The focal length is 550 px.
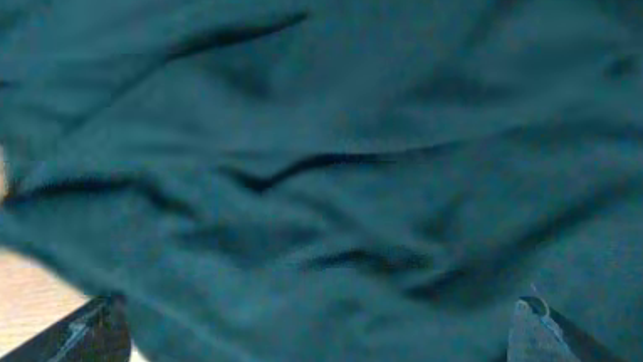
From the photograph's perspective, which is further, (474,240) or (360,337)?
(360,337)

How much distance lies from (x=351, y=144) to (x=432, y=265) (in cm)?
7.7

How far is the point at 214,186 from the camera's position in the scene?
0.328 m

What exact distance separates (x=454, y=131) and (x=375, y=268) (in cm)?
8.6

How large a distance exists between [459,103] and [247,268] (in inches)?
6.01

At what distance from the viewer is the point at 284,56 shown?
306 millimetres

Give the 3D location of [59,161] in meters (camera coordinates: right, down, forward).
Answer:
(-0.171, -0.013, 0.355)

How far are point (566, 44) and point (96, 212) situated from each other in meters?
0.293

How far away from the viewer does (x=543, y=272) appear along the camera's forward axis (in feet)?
0.908

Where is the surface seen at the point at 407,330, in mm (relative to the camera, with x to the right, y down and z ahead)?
(46, 80, 300)

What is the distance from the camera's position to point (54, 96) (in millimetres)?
358

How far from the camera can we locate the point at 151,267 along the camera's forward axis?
0.342 m

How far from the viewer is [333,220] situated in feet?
1.008

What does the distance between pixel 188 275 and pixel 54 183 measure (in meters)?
0.116

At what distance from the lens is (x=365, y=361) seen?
0.310 metres

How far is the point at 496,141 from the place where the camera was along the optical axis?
0.912 ft

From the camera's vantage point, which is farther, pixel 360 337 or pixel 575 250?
pixel 360 337

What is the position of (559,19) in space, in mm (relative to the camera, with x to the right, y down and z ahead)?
(113, -76, 251)

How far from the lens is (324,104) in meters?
0.295

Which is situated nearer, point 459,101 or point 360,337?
point 459,101

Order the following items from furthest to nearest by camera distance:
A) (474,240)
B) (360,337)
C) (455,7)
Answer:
(360,337) → (474,240) → (455,7)

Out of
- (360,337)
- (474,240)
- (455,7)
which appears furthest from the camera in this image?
(360,337)

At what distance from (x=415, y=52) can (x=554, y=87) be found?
0.070 meters
